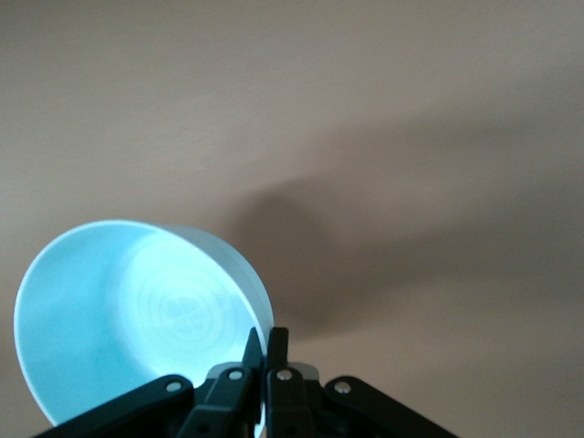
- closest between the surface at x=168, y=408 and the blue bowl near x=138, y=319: surface at x=168, y=408
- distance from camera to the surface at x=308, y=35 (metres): 0.220
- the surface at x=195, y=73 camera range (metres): 0.236
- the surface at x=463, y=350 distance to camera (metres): 0.259
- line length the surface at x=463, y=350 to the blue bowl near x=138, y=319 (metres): 0.224
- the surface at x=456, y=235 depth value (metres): 0.236
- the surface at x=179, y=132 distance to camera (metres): 0.248
